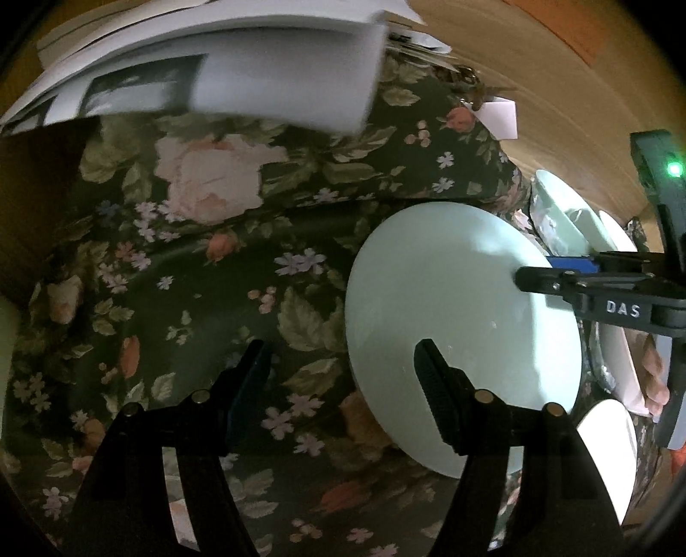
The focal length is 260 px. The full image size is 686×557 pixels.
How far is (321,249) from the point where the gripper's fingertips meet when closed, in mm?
59

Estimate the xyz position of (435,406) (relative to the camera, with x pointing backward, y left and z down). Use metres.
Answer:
(-0.085, -0.035, 0.049)

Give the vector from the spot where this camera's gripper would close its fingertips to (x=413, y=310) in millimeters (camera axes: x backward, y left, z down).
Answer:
(-13, -40, -15)

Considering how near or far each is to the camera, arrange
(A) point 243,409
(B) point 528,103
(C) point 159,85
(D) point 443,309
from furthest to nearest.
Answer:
(B) point 528,103
(D) point 443,309
(A) point 243,409
(C) point 159,85

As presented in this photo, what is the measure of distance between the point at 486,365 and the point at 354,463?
0.10m

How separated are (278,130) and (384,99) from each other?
4.7 cm

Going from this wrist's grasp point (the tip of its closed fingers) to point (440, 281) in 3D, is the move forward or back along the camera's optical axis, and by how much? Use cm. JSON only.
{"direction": "forward", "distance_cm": 2.5}

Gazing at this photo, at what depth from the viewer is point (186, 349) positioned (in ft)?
0.37

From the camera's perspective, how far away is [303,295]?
5.48 inches

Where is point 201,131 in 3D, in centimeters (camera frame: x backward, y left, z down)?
(-8.3, 5.7, -5.8)

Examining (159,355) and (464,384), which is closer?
(464,384)

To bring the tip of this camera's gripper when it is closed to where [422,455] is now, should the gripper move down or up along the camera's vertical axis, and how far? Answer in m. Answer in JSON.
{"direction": "down", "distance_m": 0.049}

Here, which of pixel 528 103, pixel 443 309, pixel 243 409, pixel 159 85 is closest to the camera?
pixel 159 85

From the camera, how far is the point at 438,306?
148 millimetres

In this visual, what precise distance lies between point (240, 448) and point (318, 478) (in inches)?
1.51

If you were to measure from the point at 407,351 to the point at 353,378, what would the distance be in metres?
0.03

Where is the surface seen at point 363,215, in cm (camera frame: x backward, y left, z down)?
(-17.4, -1.4, -4.1)

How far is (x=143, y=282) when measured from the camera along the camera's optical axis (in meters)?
0.12

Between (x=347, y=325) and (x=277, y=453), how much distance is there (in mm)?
72

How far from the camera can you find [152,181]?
0.09 meters

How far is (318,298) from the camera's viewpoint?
0.460ft

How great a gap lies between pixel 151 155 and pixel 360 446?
0.16 metres

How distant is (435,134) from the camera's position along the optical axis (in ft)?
0.37

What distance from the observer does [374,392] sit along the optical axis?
0.11m

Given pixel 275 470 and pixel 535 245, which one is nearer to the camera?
pixel 275 470

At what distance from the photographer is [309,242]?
6.20 inches
